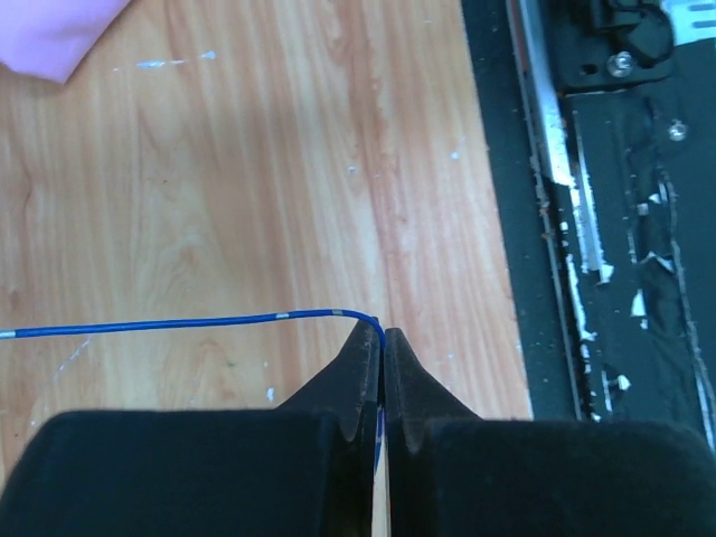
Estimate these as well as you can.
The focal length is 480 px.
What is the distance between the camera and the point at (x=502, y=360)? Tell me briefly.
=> Its depth is about 26.0 centimeters.
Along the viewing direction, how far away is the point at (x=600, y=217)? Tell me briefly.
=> Close to 26.9 centimeters.
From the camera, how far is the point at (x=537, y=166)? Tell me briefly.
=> Roughly 27.9 centimeters from the viewpoint.
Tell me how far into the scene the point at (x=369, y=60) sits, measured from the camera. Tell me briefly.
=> The camera is 27.6 centimeters from the point at (x=369, y=60).
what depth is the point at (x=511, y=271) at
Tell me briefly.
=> The camera is 27.0 centimeters from the point at (x=511, y=271).
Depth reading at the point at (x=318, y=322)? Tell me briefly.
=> The camera is 26.1 centimeters from the point at (x=318, y=322).
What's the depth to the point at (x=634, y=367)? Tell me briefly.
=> The camera is 26.1 centimeters from the point at (x=634, y=367).
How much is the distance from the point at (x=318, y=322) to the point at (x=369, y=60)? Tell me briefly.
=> I get 15.1 centimeters.
